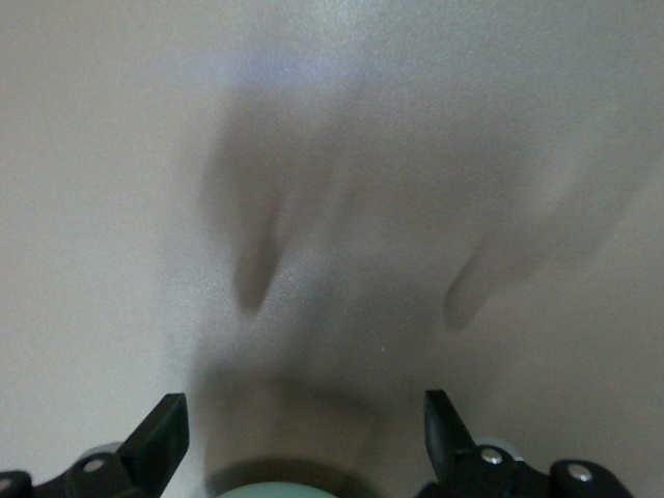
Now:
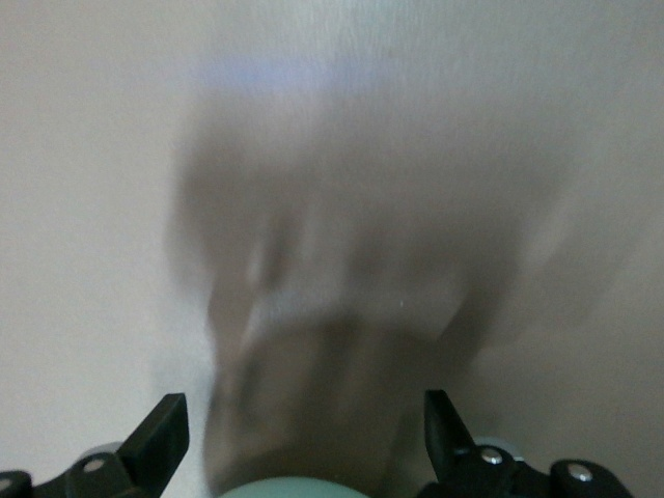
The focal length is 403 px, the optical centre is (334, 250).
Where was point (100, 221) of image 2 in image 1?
[134, 267]
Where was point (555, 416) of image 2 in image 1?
[497, 443]
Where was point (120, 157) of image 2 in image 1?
[158, 219]
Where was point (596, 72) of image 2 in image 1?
[543, 194]
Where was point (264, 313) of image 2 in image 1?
[267, 350]
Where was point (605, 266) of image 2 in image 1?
[542, 333]
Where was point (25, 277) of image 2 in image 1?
[62, 306]
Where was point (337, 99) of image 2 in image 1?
[343, 193]
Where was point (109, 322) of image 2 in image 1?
[133, 347]
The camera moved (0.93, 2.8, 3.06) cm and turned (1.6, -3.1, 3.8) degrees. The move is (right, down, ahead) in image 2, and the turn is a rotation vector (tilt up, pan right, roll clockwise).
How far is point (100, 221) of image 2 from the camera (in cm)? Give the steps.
In image 1: (134, 267)
Lens distortion: small
Without the rotation = (134, 267) rotated by (-1.6, 3.1, -3.8) degrees = (162, 290)
Disparity in y = 290 - 221 = 69 px
Pixels from centre = 290 - 250 = 40 px
Depth = (focal length · move down - pixels from centre · move ahead) / disparity = (403 · 2.8 - 40 · 3.06) / 69 = (1128.4 - 122.4) / 69 = 1006 / 69 = 14.6 cm
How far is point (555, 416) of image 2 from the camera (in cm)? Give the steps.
In image 1: (497, 443)
Lens distortion: small
Without the rotation = (497, 443) rotated by (-1.6, 3.1, -3.8) degrees = (539, 450)
Disparity in y = 450 - 416 = 34 px
Pixels from centre = 450 - 250 = 200 px
Depth = (focal length · move down - pixels from centre · move ahead) / disparity = (403 · 2.8 - 200 · 3.06) / 34 = (1128.4 - 612) / 34 = 516.4 / 34 = 15.2 cm
